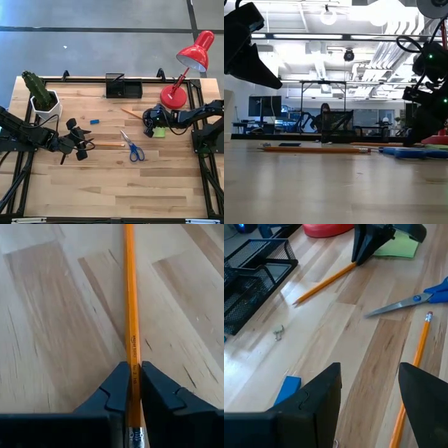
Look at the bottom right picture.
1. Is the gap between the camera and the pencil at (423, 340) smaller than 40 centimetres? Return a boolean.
true
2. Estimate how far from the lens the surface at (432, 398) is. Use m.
0.068 metres
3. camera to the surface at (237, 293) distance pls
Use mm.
365 millimetres
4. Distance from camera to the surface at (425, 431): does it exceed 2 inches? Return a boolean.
true
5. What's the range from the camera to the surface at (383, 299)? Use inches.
12.0 inches
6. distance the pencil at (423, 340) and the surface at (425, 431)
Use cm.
18.1 centimetres
